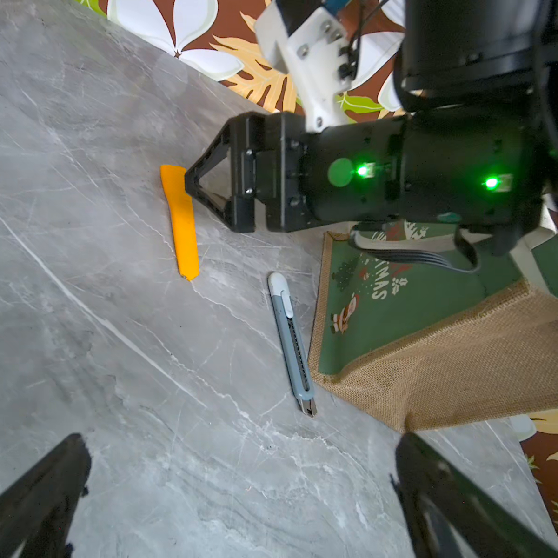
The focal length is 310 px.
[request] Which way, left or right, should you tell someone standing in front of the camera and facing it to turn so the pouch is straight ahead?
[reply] left
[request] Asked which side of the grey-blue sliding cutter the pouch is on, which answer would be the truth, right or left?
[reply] right
